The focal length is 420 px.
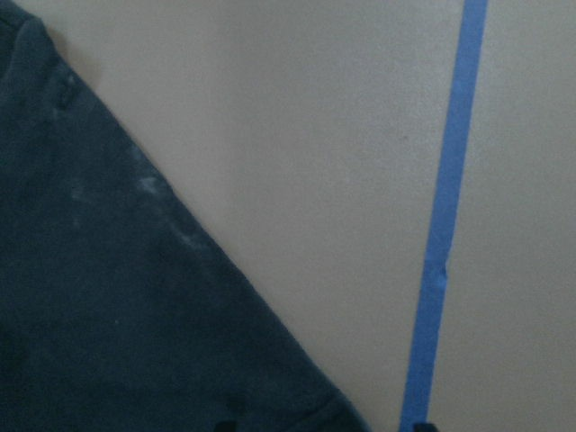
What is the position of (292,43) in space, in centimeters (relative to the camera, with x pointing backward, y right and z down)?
(-19.7, 0.2, -8.1)

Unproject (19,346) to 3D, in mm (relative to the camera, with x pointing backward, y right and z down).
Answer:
(-181, -118, 58)

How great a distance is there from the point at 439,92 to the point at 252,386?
15.1cm

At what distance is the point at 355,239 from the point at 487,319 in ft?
0.201

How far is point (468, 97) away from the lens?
0.600ft

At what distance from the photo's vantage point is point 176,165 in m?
0.194

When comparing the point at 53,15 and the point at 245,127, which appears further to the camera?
the point at 53,15

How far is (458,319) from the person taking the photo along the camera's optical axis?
0.553 ft

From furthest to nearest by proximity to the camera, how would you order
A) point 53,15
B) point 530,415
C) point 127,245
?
point 53,15
point 127,245
point 530,415

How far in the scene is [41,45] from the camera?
20.1cm

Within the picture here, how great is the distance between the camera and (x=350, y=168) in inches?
7.24

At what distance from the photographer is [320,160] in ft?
0.611

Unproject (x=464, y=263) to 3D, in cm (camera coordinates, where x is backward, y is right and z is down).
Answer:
(-17.2, 7.3, 2.0)

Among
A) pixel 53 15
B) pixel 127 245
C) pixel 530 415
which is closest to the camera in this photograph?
pixel 530 415

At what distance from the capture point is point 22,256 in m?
0.191

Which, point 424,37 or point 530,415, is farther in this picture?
point 424,37

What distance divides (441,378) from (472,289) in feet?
0.124

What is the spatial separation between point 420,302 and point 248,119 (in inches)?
4.36

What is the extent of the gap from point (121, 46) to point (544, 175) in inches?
8.05

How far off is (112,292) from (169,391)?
0.164 ft

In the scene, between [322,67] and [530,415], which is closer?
[530,415]

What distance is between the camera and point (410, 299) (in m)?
0.172

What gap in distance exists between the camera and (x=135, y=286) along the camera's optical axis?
185mm
